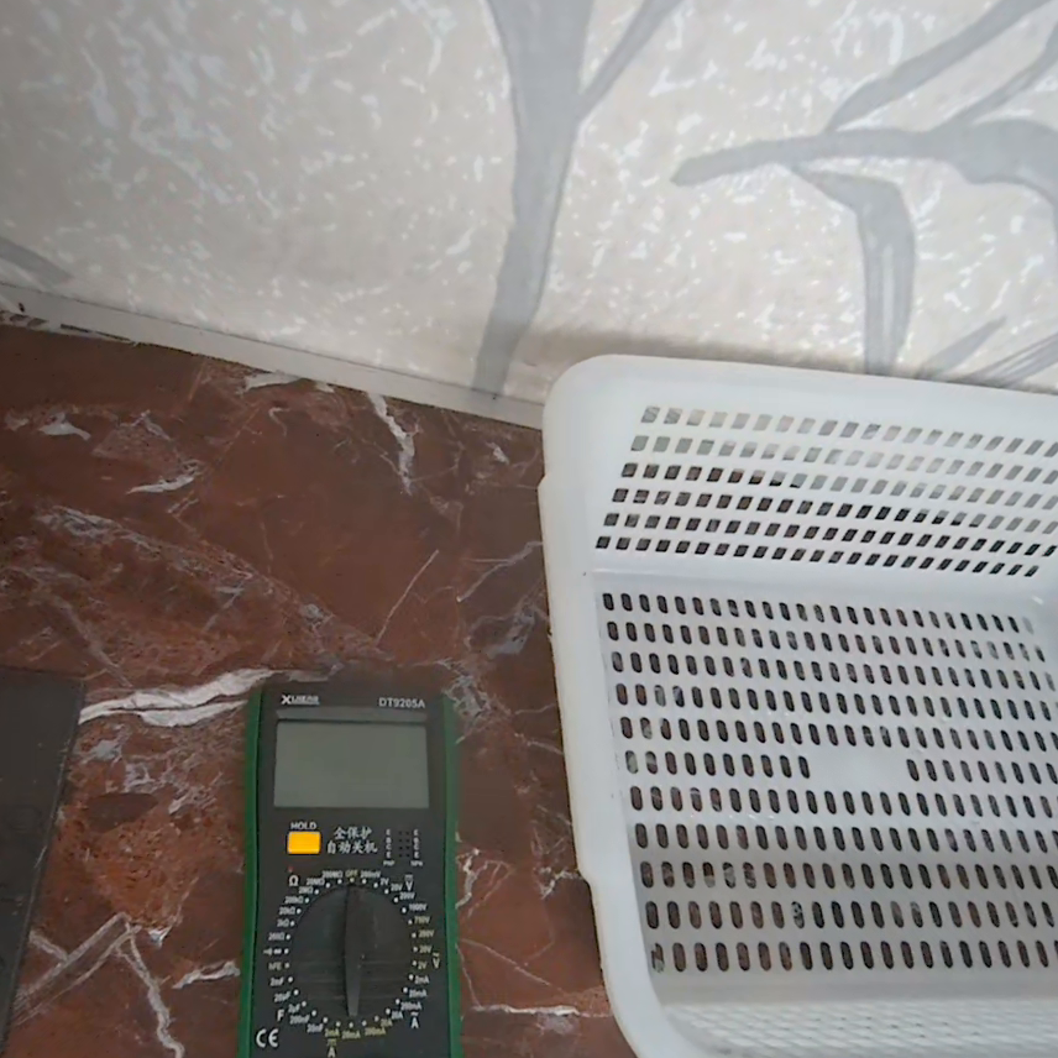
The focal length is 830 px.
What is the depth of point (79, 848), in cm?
33.3
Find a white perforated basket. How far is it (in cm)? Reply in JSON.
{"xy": [1027, 813], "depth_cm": 39.8}
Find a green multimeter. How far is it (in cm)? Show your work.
Location: (351, 999)
Opposite edges: (246, 929), (454, 929)
Size in pixels = 454 - 246 = 208 px
Actual size: about 7.7 cm
Depth = focal length * actual size / size in pixels = 830 * 7.7 / 208 = 30.7 cm
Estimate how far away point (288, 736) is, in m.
0.341
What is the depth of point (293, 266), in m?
0.444
